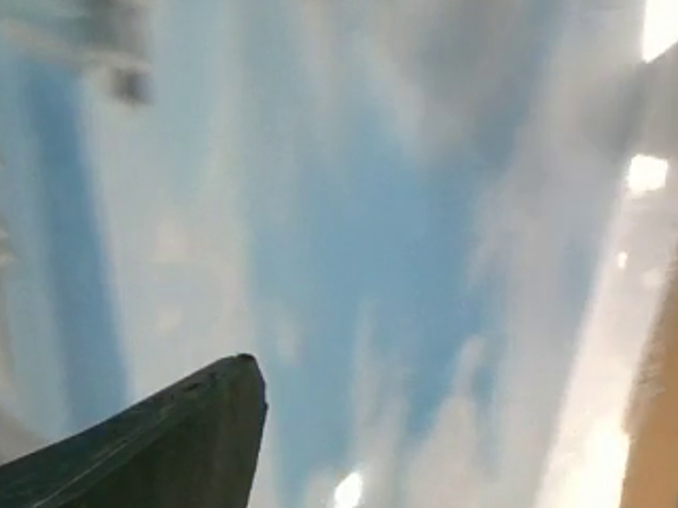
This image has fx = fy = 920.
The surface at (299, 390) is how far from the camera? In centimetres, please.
26.5

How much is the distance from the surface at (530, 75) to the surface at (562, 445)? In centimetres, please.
9.0

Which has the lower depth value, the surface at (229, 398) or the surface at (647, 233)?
surface at (229, 398)

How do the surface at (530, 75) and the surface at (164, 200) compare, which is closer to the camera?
surface at (530, 75)

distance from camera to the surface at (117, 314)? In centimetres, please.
30.5

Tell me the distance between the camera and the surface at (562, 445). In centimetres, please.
21.2

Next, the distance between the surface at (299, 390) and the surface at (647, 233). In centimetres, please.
12.3

